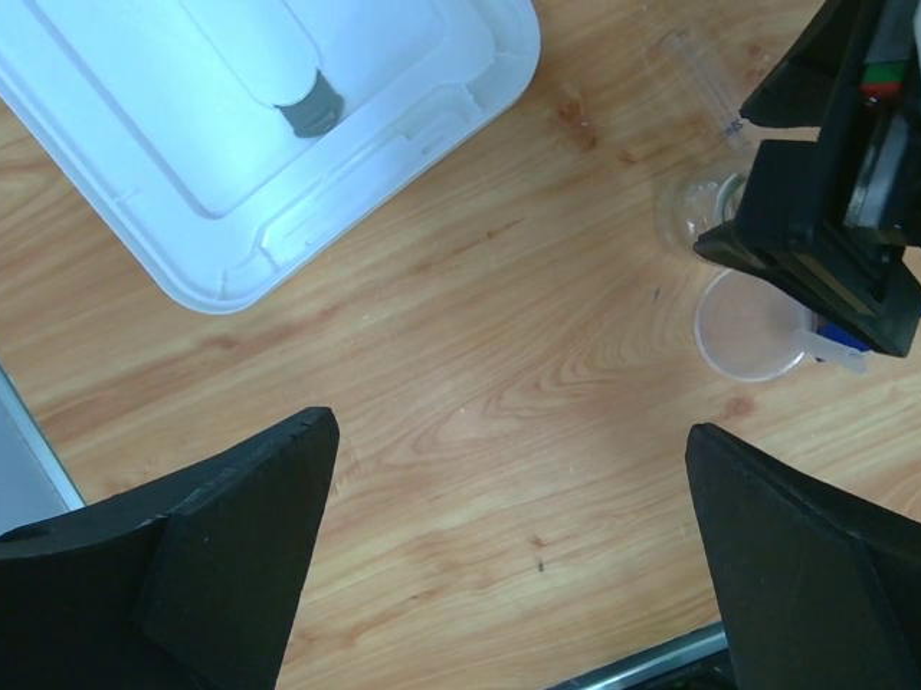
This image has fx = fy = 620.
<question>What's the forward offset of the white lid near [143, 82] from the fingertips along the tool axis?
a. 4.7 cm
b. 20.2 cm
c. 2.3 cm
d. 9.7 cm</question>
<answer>b.</answer>
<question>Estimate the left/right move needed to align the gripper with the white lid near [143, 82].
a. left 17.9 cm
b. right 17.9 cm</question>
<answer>a.</answer>
